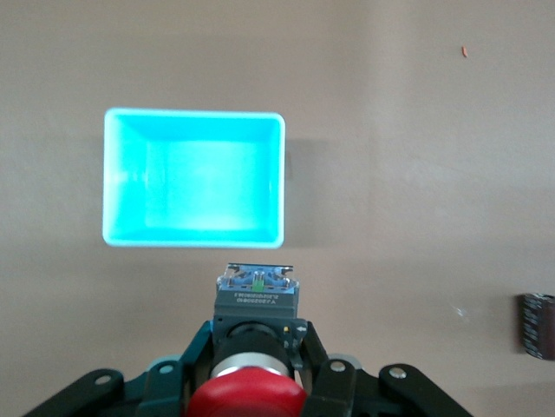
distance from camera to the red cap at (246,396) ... 10.0 centimeters
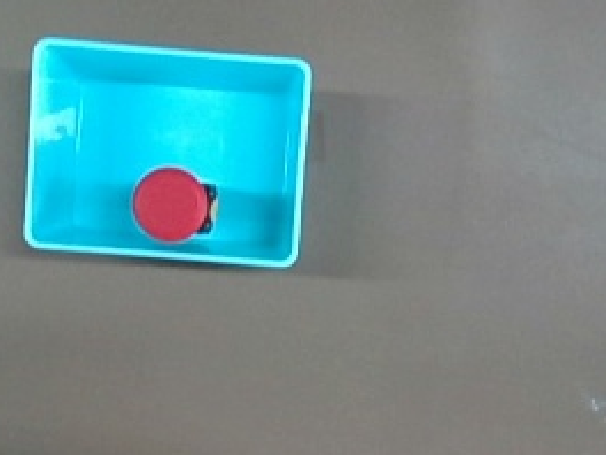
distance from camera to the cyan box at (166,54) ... 47.3 centimeters
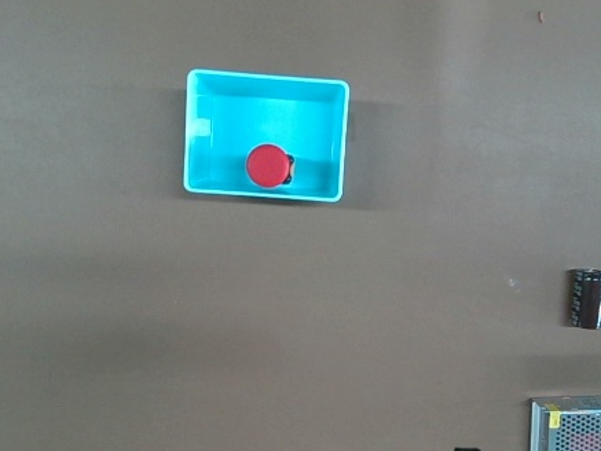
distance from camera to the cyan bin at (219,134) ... 56.0 centimeters
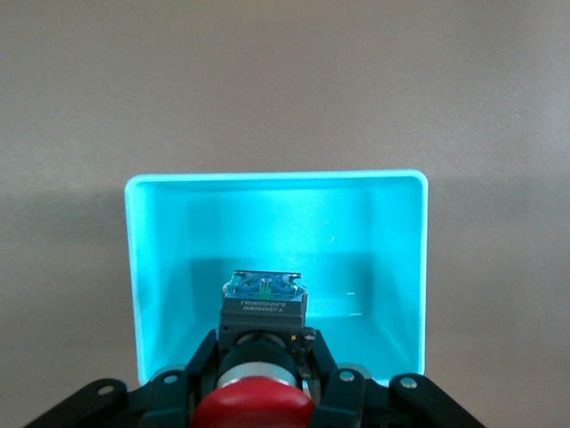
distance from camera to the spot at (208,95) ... 22.6 centimeters
